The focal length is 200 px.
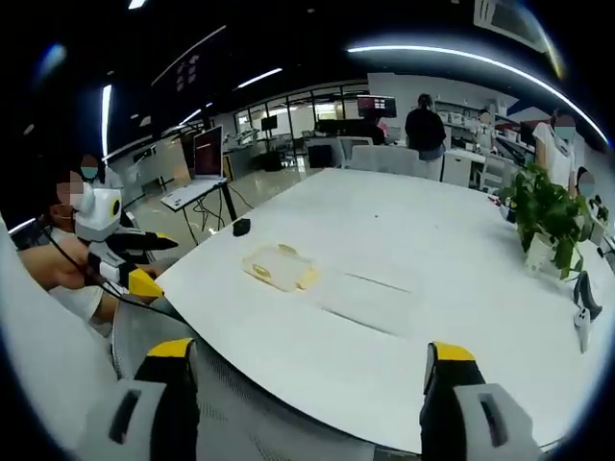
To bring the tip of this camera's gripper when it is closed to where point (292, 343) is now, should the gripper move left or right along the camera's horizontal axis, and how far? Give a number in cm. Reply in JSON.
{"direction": "left", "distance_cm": 3.7}

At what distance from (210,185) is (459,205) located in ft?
3.481

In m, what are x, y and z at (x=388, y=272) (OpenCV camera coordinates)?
(0.182, 0.063, 0.431)

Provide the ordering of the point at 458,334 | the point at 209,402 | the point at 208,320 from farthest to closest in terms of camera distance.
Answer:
the point at 208,320 → the point at 458,334 → the point at 209,402

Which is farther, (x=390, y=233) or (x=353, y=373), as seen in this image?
(x=390, y=233)

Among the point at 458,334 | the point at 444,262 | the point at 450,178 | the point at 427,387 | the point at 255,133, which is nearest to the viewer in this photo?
the point at 427,387

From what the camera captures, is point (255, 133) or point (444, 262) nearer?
point (444, 262)

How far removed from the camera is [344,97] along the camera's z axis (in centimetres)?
420.7

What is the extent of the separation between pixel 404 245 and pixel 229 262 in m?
0.481

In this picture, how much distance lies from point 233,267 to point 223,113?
6372 millimetres

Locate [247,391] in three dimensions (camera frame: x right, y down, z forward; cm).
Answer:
(-9.5, 23.2, 24.9)

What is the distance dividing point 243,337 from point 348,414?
22.5 centimetres

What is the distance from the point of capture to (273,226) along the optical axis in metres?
0.681

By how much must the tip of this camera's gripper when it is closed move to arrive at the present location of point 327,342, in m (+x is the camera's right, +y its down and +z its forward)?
(0.021, 0.109, 0.184)

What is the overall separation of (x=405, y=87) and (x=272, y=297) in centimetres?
505.5

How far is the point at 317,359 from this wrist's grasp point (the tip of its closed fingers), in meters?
0.204

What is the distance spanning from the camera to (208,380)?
0.840 ft

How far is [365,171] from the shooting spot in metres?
1.172

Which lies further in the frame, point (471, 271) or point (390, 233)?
point (390, 233)

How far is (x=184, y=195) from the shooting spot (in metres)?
0.754

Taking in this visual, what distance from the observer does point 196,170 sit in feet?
2.935

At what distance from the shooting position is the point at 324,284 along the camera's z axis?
1.401 ft

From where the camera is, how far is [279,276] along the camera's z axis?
1.514ft

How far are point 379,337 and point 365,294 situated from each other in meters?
0.103

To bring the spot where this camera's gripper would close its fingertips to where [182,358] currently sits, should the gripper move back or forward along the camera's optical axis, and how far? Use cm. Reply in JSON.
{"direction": "back", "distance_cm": 5.6}

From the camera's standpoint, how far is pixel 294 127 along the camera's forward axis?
199.47 inches

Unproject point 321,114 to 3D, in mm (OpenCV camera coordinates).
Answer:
(367, -3525, 4698)
